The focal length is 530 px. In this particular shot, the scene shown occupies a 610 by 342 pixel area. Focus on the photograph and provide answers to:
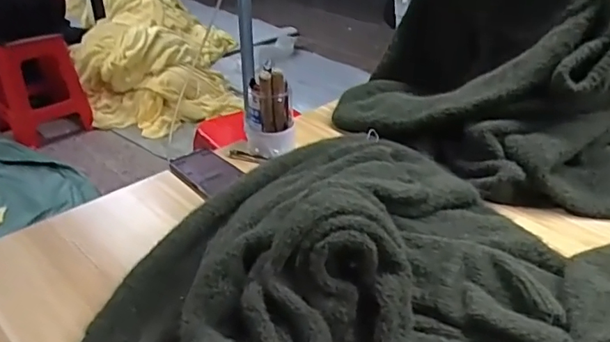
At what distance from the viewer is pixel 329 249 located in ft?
1.719

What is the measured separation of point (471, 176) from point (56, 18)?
214.6cm

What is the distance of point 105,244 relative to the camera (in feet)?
2.295

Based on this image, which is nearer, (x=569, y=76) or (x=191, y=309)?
(x=191, y=309)

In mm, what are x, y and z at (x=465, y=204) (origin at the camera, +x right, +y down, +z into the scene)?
(221, 46, 731)

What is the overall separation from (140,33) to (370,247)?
2200mm

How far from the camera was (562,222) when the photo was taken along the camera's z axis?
2.381ft

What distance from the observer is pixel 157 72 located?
8.004ft

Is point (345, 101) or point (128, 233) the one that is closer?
point (128, 233)

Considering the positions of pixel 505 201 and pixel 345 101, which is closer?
pixel 505 201

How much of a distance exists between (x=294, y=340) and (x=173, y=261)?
0.659ft

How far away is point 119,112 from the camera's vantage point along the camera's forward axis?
2.432m

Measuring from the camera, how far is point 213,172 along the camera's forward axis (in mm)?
831

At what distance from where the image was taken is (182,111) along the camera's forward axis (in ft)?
7.734

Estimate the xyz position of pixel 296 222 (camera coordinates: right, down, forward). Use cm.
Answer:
(-0.9, 5.2, 53.5)

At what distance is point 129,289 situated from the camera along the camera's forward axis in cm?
59.3

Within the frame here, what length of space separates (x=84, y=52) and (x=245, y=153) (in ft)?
6.656

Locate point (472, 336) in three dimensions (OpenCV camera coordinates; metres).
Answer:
(0.169, 0.167, 0.535)

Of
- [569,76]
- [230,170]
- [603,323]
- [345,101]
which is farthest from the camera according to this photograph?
[345,101]

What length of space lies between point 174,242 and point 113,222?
0.477ft

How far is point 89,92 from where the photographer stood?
249.1 cm

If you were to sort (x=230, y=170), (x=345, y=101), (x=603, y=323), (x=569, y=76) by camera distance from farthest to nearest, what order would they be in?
(x=345, y=101) > (x=230, y=170) > (x=569, y=76) > (x=603, y=323)

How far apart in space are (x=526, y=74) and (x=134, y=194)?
605 millimetres
